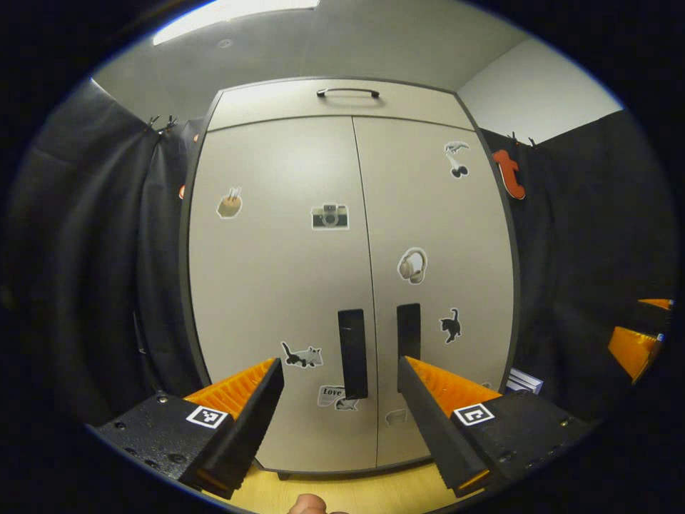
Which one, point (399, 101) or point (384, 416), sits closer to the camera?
point (384, 416)

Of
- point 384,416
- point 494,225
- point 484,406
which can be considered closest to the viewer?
point 484,406

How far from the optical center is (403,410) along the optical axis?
0.879 feet

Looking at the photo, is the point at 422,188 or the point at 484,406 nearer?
the point at 484,406

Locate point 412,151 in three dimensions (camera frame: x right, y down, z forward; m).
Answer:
(0.107, -0.184, 0.305)

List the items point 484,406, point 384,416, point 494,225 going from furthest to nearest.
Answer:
point 494,225
point 384,416
point 484,406

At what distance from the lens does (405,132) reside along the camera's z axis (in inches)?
12.17

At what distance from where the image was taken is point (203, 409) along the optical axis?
60mm

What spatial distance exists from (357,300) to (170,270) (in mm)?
595

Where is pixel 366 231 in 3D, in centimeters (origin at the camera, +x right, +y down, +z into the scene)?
(3.0, -3.7, 28.7)

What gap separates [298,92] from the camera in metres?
0.31

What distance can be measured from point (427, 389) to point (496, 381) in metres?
0.36

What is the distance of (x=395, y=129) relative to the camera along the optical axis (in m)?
0.31

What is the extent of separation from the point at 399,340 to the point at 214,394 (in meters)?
0.24

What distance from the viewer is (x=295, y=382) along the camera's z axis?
26.3cm

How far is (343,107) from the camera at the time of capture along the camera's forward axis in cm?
30.8

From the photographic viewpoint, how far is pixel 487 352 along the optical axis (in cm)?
29.2

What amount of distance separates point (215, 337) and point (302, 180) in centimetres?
27.1

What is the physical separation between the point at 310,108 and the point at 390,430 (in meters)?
0.62

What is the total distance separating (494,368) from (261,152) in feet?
1.82

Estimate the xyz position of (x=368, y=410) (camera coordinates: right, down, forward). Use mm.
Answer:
(39, 257, 266)

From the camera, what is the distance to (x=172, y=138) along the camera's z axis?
0.55 m

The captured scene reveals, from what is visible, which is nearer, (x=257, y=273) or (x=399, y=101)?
(x=257, y=273)
